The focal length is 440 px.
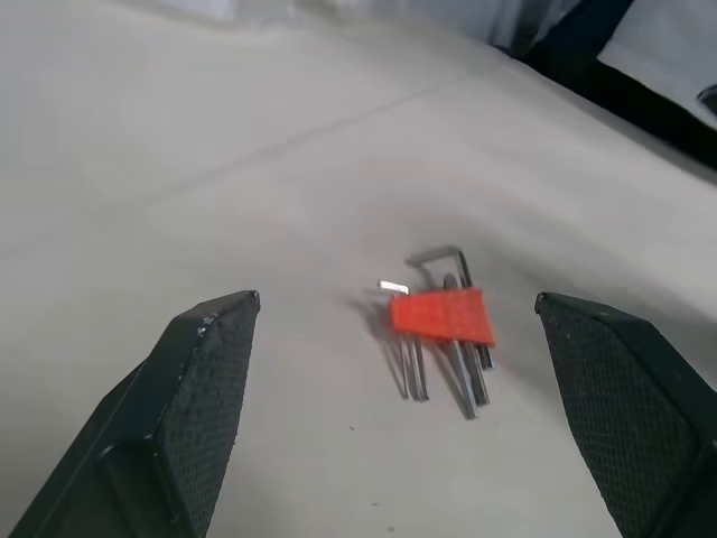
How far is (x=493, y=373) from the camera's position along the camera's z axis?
19.5 cm

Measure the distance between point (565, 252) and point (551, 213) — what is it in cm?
4.5

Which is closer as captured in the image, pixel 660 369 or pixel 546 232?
pixel 660 369

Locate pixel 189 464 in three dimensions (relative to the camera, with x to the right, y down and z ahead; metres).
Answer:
(-0.025, 0.028, 0.064)

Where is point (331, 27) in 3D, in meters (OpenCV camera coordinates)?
(-0.028, -0.256, 0.461)

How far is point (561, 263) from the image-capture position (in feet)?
0.914

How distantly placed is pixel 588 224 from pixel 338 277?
0.736 feet

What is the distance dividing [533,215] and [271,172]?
0.184 meters

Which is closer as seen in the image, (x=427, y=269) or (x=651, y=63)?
(x=427, y=269)

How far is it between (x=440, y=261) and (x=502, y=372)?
0.069 m

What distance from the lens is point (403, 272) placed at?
8.79 inches

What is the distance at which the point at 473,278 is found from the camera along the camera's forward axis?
0.237 metres

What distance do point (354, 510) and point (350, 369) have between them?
53mm

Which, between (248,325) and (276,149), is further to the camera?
(276,149)

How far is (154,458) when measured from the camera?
0.188ft

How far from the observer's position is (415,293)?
21.6 cm

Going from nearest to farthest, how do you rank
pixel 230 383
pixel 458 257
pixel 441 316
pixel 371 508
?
pixel 230 383 < pixel 371 508 < pixel 441 316 < pixel 458 257

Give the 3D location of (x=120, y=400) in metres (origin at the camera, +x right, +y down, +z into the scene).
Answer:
(-0.033, 0.018, 0.061)

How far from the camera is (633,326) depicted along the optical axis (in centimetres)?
7.5

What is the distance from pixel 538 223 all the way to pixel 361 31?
0.311 m

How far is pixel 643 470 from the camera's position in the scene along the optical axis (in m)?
0.066

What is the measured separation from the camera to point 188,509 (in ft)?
0.209

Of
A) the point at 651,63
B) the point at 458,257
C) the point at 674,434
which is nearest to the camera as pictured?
the point at 674,434
